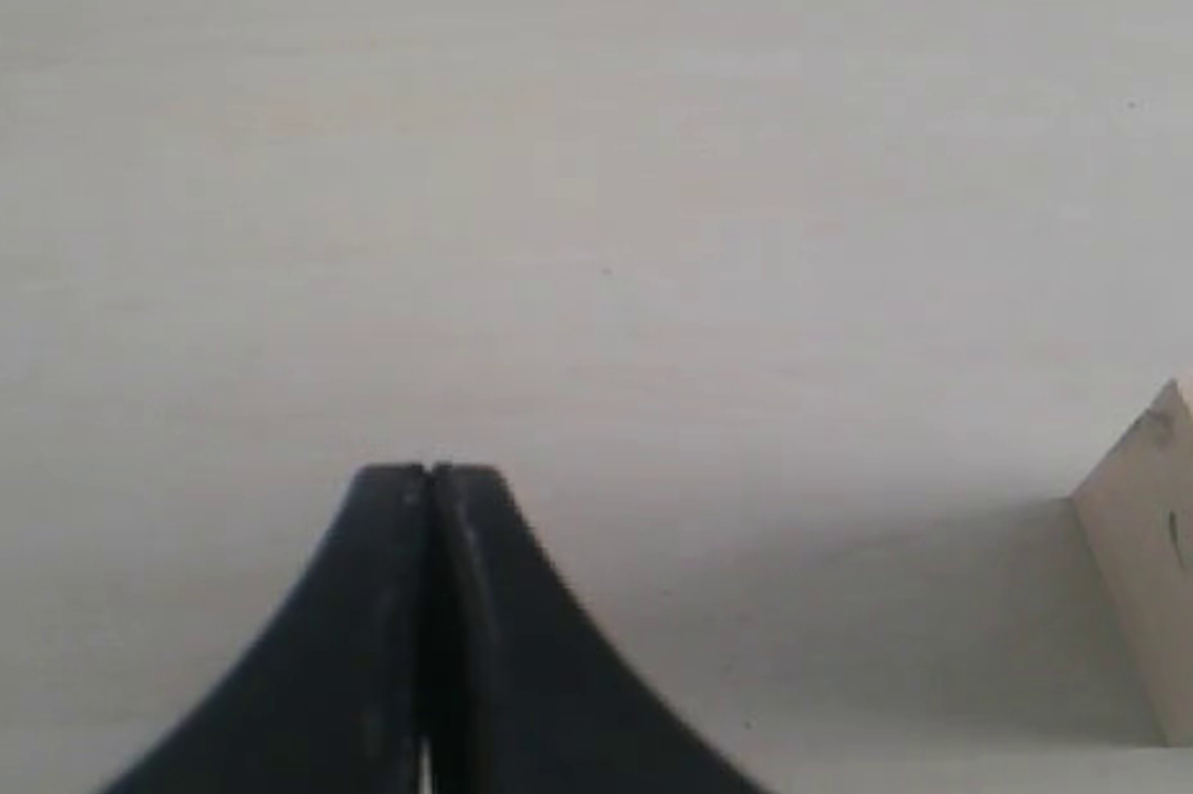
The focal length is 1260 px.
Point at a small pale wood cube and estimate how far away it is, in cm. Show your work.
Pixel: (1166, 510)
Edges: (1164, 389), (1164, 731)
Span in pixels = 731 − 389 = 342 px
Actual span ≈ 10.4 cm
Distance = focal length × actual span / span in pixels = 1260 × 10.4 / 342 = 38.3 cm
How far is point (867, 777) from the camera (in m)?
0.38
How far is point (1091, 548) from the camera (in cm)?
41.5
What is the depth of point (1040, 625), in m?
0.40
